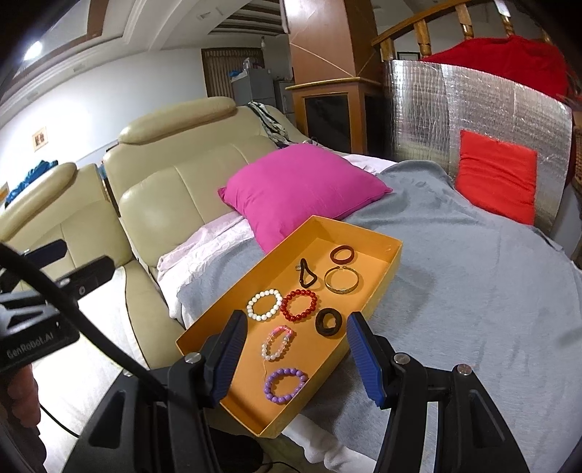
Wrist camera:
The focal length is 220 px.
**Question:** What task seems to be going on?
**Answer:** Someone seems to be using a two-jawed gripper to sort or pick up loops from a box.

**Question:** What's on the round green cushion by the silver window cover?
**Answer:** That cushion is red and square, with nothing on it.

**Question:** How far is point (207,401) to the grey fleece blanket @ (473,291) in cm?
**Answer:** Straight line: 45.2 centimetres.

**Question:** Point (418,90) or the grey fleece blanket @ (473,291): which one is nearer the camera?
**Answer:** Looks like the grey fleece blanket @ (473,291).

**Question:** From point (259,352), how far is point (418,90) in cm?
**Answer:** I get 121.6 centimetres.

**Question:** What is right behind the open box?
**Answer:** It is a bright pink cushion.

